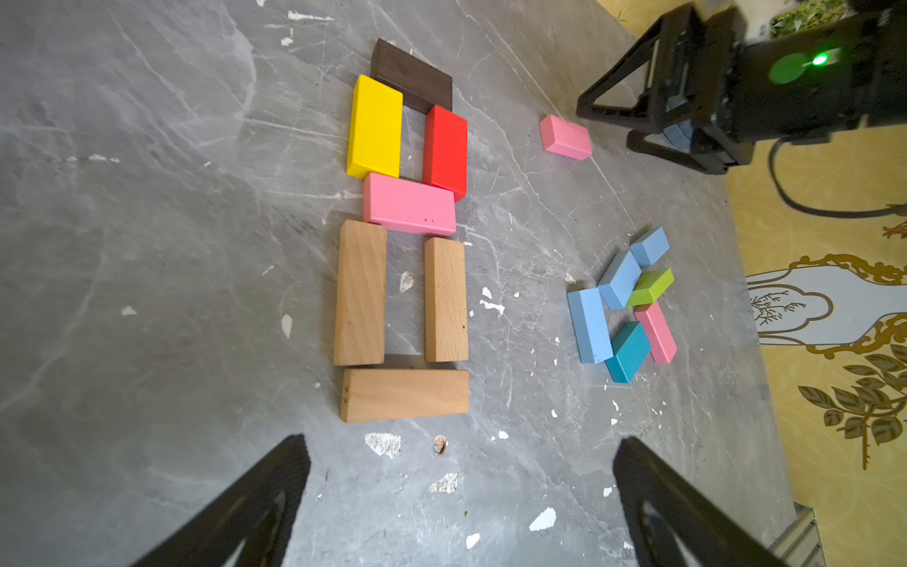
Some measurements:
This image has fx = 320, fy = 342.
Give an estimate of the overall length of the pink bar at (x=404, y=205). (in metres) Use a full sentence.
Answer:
In real life, the pink bar at (x=404, y=205) is about 0.061 m long.
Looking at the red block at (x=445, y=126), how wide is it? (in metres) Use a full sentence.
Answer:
To fit around the red block at (x=445, y=126), the fingers should spread 0.032 m.
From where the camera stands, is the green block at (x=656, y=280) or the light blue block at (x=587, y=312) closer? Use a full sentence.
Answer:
When the green block at (x=656, y=280) and the light blue block at (x=587, y=312) are compared by distance to the camera, the closer is the light blue block.
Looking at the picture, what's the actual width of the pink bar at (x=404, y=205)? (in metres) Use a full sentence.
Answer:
From the image, the width of the pink bar at (x=404, y=205) is estimated at 0.031 m.
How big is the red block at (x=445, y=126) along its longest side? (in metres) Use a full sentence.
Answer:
A ruler laid along the red block at (x=445, y=126) would read about 0.058 m.
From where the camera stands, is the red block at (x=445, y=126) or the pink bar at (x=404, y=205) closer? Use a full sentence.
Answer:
Depth-wise, of the red block at (x=445, y=126) and the pink bar at (x=404, y=205), the nearer is the pink bar.
